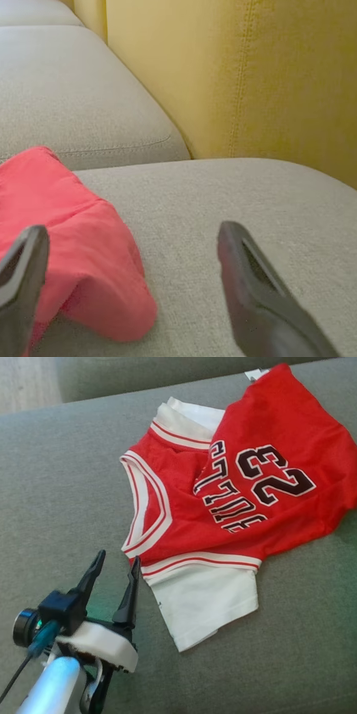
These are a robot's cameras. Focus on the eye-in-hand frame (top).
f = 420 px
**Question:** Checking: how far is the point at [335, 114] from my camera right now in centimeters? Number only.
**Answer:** 61.3

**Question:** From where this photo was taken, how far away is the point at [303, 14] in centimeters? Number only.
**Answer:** 53.7

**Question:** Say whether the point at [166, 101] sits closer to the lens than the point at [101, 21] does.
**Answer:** yes

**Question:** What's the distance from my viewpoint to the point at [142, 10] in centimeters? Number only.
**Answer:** 96.1

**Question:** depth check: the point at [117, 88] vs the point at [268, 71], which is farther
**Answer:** point at [117, 88]

